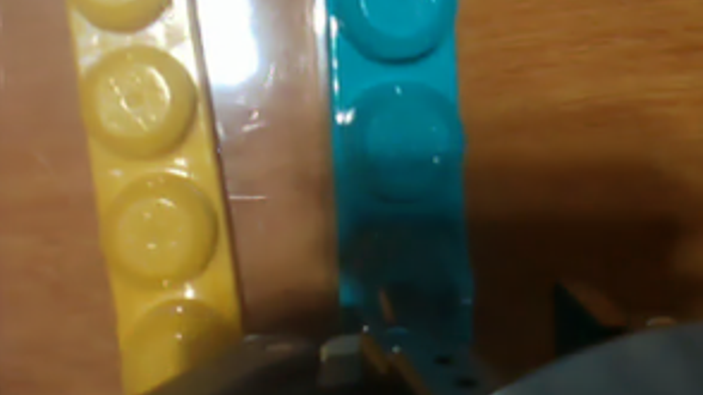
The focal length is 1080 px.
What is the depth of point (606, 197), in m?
0.30
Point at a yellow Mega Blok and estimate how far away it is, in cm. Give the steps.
Location: (166, 242)
Edges: (91, 161), (214, 142)
Span in the image = √((214 - 91)² + (161 - 142)²) = 124 px
True span ≈ 3.1 cm
Distance = focal length × true span / span in the image = 1080 × 3.1 / 124 = 27.0 cm
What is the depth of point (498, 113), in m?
0.30
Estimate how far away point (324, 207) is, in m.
0.29
